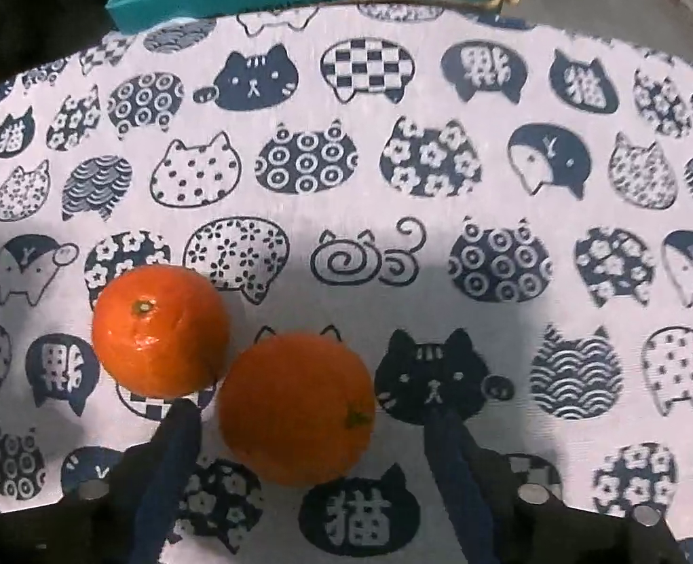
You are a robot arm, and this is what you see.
Q1. Please determine whether the surface at <211, 43> is closer to the camera than the surface at <100, 427>.
A: Yes
B: No
A1. B: No

Q2. Can you measure the surface at <100, 427> to the surface at <302, 524>?
A: 9 cm
B: 4 cm
A2. A: 9 cm

Q3. How much distance separates the camera from the surface at <302, 524>?
A: 7 cm
B: 12 cm
C: 22 cm
A3. B: 12 cm

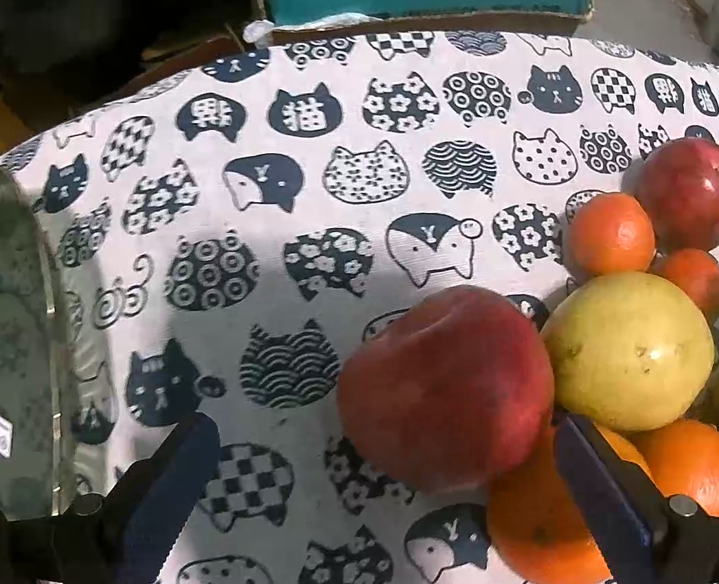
Q4. Please determine whether the surface at <224, 313> is closer to the camera than the surface at <187, 444>.
A: No
B: Yes
A4. A: No

Q5. Can you measure the surface at <224, 313> to the surface at <57, 506>?
A: 10 cm
B: 18 cm
C: 57 cm
D: 32 cm
A5. A: 10 cm

Q6. How much distance separates the camera from the surface at <432, 102>?
A: 21 cm
B: 36 cm
A6. A: 21 cm

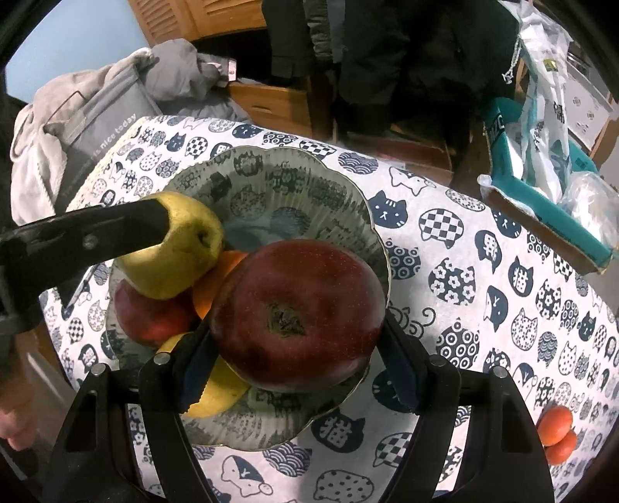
Q7. Please determine whether the surface at <184, 300> is closer to the camera than the surface at <400, 164>.
A: No
B: Yes
A7. B: Yes

Q8. Can you measure the surface at <400, 164> to the surface at <210, 85>?
A: 25 cm
B: 38 cm
C: 93 cm
D: 60 cm
A8. D: 60 cm

Q9. How much distance separates the camera from the surface at <151, 333>?
A: 31 cm
B: 14 cm
C: 10 cm
D: 21 cm
A9. B: 14 cm

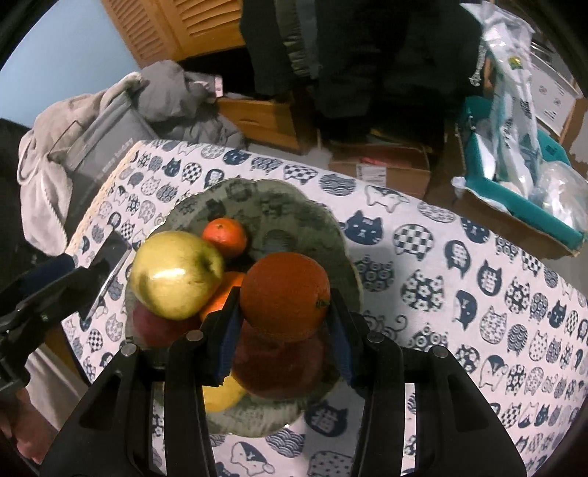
Q10. Please determine whether the surface at <364, 192> is closer to the camera than the surface at <165, 296>.
A: Yes
B: No
A10. B: No

Q11. Can you measure the surface at <165, 296> to the surface at <441, 209>?
A: 26 cm
B: 49 cm
A11. A: 26 cm

Q12. How much distance separates the camera from the surface at <125, 282>?
A: 27 cm
B: 42 cm
A12. A: 27 cm

